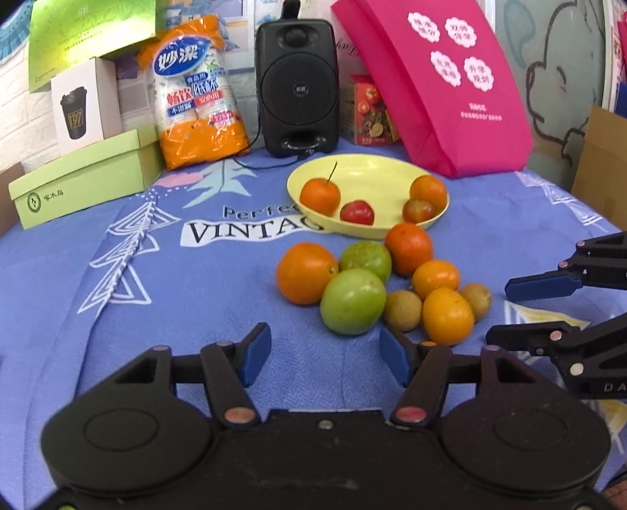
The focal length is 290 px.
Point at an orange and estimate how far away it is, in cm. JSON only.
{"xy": [308, 266], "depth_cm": 18.4}
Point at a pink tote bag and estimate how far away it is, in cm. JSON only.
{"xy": [436, 62], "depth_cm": 37.0}
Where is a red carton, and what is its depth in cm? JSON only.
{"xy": [366, 122], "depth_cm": 45.4}
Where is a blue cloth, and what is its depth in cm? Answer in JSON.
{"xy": [103, 284], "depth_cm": 20.1}
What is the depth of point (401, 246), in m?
0.207
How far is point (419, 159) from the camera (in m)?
0.393
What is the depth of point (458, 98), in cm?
38.2
